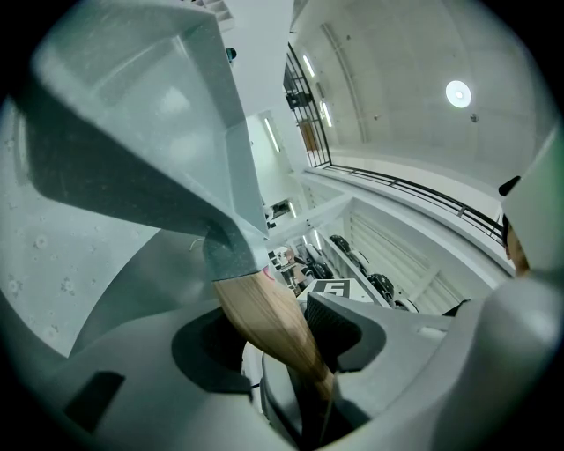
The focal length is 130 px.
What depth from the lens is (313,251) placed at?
1691mm

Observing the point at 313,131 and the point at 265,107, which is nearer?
the point at 265,107

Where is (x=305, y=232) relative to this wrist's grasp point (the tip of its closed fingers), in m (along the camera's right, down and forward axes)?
(0.360, 0.040, 1.990)

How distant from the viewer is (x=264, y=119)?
381.2 centimetres

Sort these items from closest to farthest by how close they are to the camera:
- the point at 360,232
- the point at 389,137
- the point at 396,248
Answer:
the point at 396,248
the point at 360,232
the point at 389,137

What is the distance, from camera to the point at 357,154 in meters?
4.576

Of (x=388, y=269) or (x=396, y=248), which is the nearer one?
(x=396, y=248)

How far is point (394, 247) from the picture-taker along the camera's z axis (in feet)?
6.038

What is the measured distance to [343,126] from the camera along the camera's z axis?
5.078 metres

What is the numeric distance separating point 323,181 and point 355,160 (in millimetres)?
2960

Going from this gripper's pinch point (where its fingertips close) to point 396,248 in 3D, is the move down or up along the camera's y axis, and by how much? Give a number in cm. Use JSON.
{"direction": "down", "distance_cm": 32.2}

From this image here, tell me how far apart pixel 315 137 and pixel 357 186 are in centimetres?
266.1

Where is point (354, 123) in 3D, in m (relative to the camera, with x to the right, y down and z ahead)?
(3.102, -4.408, 4.453)

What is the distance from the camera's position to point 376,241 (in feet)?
7.419

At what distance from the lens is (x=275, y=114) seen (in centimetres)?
340.7

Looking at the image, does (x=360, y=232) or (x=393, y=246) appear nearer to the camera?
(x=393, y=246)

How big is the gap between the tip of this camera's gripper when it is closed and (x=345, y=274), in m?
1.872

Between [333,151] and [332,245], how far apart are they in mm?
6049

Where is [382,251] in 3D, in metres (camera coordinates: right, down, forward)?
(1.913, 0.485, 2.185)

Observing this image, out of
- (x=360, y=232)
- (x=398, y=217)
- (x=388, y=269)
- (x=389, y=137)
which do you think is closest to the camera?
(x=398, y=217)

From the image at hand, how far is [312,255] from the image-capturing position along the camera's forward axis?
1.643 meters

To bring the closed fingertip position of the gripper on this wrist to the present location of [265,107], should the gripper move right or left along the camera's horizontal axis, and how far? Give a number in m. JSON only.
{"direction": "left", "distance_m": 0.308}

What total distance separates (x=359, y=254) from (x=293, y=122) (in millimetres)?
4019

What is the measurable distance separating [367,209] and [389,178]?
1.413 m

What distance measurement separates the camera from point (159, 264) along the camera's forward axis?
1.121 metres

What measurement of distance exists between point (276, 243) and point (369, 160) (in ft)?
15.067

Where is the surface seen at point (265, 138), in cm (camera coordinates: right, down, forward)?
(-59.3, -314.3, 424.4)
